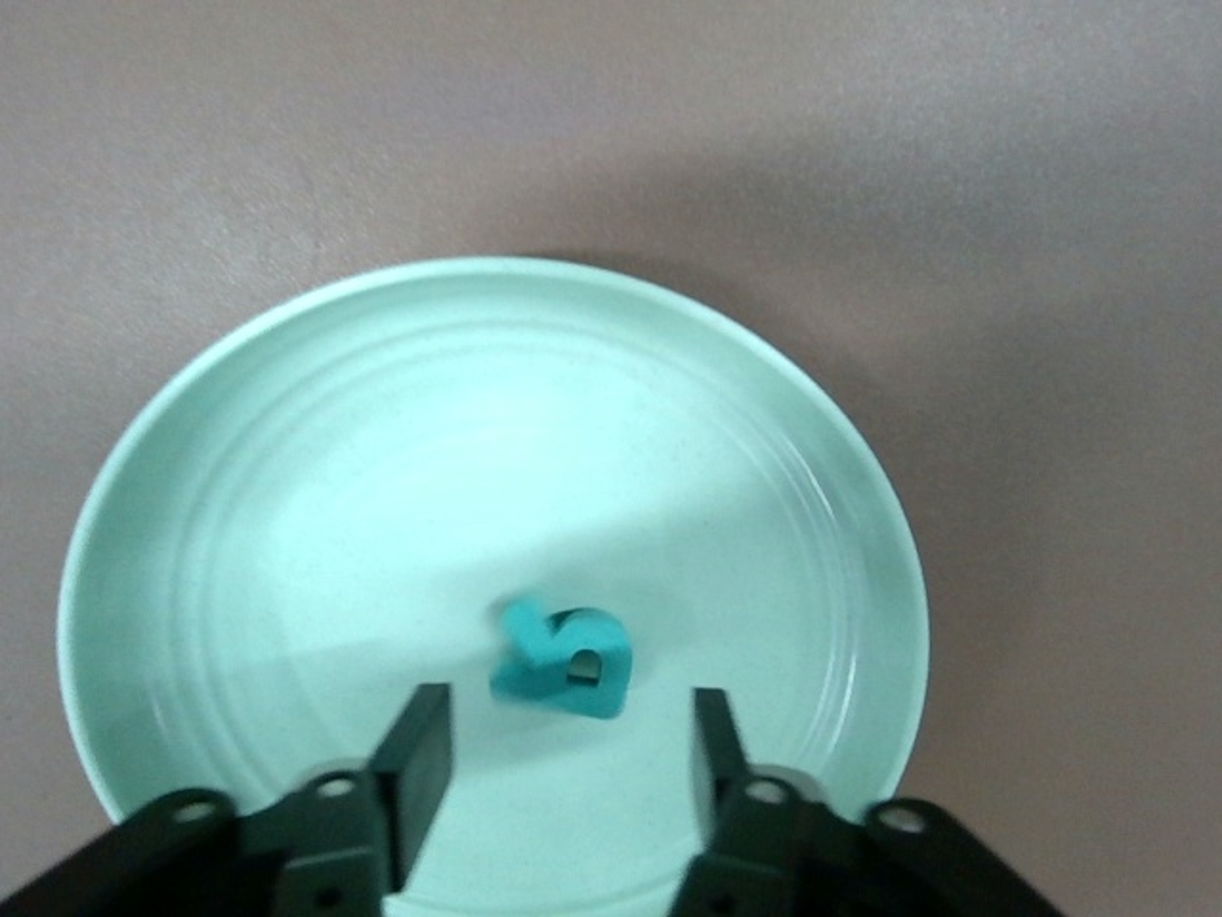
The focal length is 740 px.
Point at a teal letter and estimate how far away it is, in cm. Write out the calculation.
Position in the image: (560, 660)
Edge pixels: (503, 646), (631, 670)
Span in pixels = sqrt((631 - 503)^2 + (670 - 646)^2) = 130 px
Real span ≈ 3.4 cm
Depth = focal length * real span / span in pixels = 740 * 3.4 / 130 = 19.4 cm
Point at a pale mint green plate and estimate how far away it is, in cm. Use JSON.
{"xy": [287, 497], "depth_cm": 18.0}
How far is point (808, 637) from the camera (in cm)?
19.4
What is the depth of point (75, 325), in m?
0.17
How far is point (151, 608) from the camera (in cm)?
17.7
